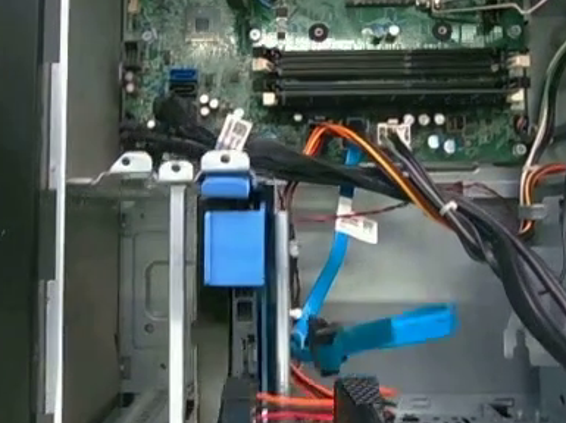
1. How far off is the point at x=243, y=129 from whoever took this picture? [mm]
277 millimeters
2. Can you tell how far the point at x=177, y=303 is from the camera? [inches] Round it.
8 inches
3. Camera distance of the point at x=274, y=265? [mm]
218 millimeters
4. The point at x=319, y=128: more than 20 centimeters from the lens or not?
yes
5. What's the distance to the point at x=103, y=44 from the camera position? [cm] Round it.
31 centimeters
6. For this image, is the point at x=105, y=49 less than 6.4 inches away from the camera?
no
